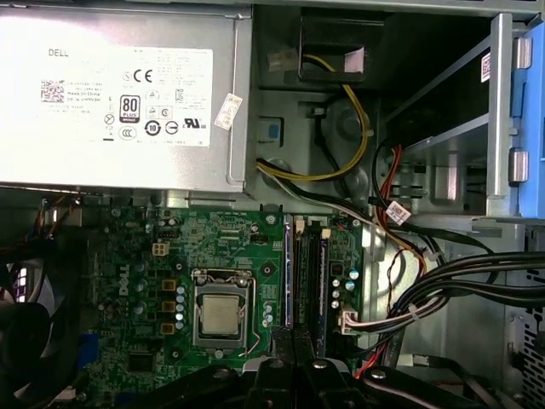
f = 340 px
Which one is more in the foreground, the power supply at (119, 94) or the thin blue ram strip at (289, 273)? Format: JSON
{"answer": "power supply"}
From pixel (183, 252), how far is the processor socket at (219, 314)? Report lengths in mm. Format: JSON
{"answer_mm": 60}
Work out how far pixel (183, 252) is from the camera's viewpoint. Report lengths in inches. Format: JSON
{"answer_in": 11.3}
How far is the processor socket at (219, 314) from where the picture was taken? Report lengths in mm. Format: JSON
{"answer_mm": 281}
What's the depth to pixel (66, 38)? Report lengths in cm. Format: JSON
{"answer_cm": 14.5}
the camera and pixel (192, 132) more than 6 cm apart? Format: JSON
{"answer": true}
